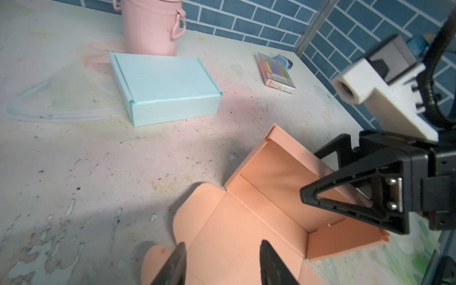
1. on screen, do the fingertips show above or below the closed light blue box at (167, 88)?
below
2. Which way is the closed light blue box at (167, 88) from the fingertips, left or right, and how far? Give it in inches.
left by 3.2
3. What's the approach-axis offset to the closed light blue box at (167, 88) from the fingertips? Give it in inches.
8.1
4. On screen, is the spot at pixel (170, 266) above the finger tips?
no
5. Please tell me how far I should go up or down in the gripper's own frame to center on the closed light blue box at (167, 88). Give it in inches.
up by 2.5
